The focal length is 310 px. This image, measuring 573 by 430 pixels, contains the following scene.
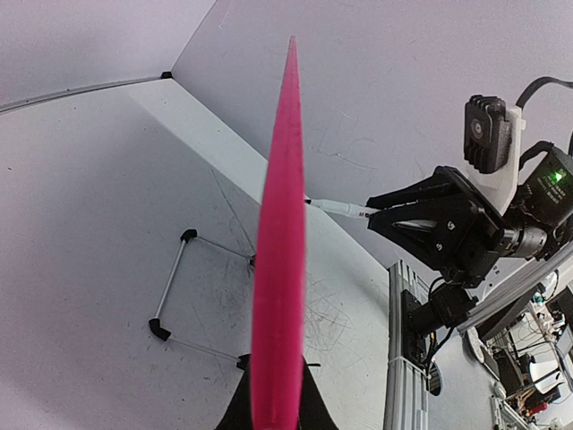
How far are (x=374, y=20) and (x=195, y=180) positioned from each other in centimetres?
47.5

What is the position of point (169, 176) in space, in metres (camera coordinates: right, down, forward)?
(-0.163, -0.049, 0.435)

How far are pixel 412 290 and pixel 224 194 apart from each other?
492mm

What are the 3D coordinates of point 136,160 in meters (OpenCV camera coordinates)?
(-0.208, -0.071, 0.409)

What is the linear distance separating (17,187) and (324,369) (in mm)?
447

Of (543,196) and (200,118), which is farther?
(200,118)

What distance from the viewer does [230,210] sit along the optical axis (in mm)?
475

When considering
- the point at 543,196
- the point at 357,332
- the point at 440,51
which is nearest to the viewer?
the point at 543,196

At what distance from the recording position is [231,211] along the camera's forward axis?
47.8cm

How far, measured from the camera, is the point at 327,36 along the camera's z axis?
561 mm

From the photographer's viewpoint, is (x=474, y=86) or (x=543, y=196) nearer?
(x=543, y=196)

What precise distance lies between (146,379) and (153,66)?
62.8 centimetres

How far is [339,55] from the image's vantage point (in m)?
0.57

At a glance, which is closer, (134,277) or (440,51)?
(134,277)

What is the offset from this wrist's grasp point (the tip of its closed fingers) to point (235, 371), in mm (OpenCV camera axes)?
(-47, 124, 205)

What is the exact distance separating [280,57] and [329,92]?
13.1 cm

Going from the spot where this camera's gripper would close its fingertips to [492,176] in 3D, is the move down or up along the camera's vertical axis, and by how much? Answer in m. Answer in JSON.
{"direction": "up", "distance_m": 0.077}

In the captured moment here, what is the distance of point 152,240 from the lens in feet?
1.13

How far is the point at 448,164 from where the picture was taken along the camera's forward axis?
1.936ft

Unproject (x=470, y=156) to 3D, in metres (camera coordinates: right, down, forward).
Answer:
(0.152, -0.042, 0.207)

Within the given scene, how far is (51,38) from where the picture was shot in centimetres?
30.9

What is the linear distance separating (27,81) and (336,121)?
58.6 cm

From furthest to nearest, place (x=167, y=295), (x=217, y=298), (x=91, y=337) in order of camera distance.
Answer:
(x=217, y=298), (x=167, y=295), (x=91, y=337)

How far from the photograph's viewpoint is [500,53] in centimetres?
46.0

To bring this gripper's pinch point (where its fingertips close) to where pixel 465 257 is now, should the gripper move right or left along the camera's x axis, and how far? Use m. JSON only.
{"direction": "right", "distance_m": 0.149}

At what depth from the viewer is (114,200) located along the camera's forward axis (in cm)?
34.1

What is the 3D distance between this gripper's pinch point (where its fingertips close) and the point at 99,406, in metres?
0.21
